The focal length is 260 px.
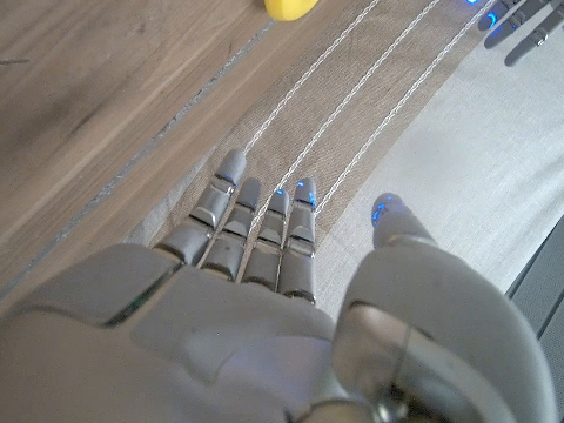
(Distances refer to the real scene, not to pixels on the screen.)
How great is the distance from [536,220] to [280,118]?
0.681 m

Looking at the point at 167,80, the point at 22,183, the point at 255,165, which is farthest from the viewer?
the point at 255,165

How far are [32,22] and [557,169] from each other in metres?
0.949

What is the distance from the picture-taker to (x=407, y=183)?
25.87 inches

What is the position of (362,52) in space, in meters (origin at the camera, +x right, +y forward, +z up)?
(0.195, 0.652, 0.356)

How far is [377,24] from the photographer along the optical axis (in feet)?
2.172

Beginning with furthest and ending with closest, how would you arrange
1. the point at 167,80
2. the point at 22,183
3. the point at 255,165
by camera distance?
1. the point at 255,165
2. the point at 167,80
3. the point at 22,183

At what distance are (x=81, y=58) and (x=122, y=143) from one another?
0.106 m

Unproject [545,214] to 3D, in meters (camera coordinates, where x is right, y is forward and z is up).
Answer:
(0.657, 0.660, -0.008)

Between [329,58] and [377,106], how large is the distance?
0.516 ft

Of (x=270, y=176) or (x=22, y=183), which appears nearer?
(x=22, y=183)

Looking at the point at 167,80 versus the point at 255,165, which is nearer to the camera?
the point at 167,80

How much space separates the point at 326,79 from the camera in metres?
0.636

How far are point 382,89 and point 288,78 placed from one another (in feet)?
0.764

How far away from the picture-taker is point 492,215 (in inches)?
26.36

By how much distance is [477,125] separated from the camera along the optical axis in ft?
2.177

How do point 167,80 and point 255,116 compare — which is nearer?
point 167,80

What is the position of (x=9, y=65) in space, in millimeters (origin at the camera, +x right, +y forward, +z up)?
(-122, 119, 60)

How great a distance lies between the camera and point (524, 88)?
2.174ft

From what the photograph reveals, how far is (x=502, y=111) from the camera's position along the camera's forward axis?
66.0cm

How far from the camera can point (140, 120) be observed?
0.801 feet

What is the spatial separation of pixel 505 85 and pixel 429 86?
7.06 inches

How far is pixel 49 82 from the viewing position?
142 millimetres
